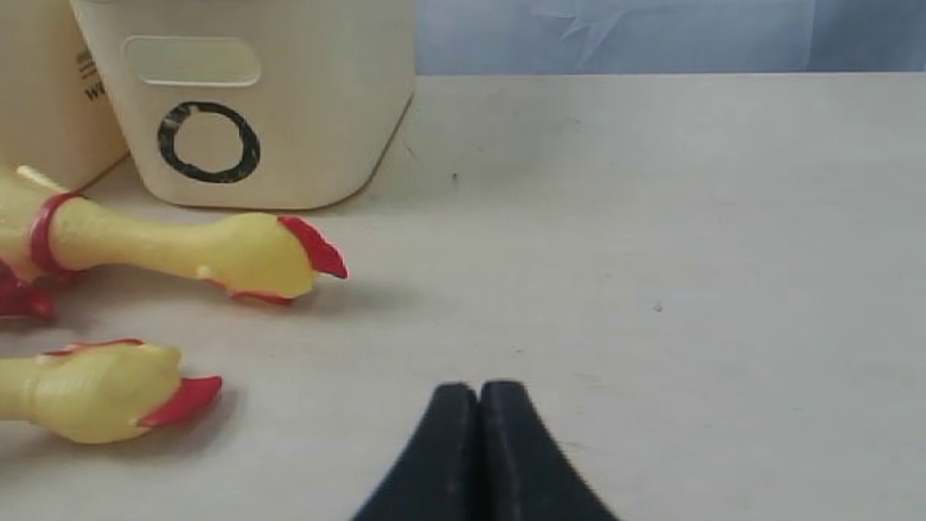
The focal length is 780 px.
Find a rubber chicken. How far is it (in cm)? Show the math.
Location: (121, 389)
Edges: (91, 342), (100, 444)
Size in the image = √((100 - 91)² + (444 - 342)²) = 102 px
True size ≈ 4.4 cm
Depth = focal length × true size / size in the image = 780 × 4.4 / 102 = 33.6 cm
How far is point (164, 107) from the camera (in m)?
0.466
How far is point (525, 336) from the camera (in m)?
0.399
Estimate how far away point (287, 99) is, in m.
0.454
